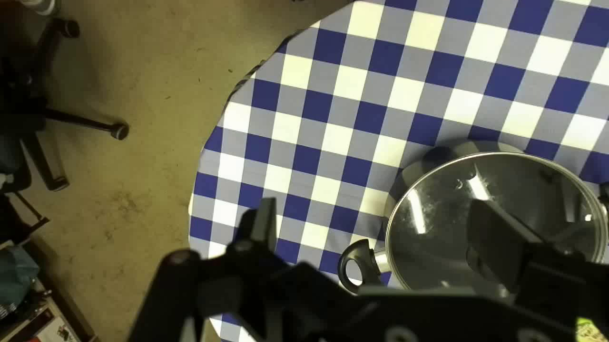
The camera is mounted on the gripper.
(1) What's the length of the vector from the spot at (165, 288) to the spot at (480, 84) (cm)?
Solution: 50.2cm
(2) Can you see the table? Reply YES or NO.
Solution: YES
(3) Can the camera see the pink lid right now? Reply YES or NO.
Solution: NO
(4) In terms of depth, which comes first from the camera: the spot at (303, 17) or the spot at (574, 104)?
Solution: The spot at (574, 104)
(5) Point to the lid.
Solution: (443, 223)
